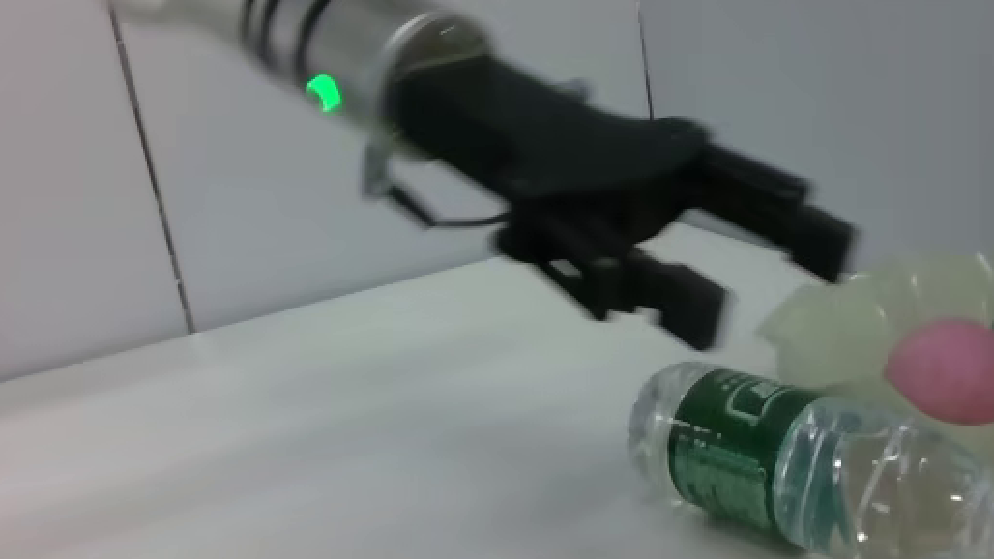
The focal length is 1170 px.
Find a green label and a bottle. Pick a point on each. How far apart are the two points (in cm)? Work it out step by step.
Green label: at (733, 416), depth ≈ 46.4 cm
Bottle: at (861, 484), depth ≈ 42.1 cm
Offset across the image ≈ 4.2 cm
Depth offset = 46.4 − 42.1 = 4.3 cm
Distance = √(offset across the image² + depth offset²) = √(4.2² + 4.3²) = 6.0 cm
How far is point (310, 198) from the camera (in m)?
0.888
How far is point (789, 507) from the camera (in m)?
0.437
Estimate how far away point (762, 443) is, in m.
0.448
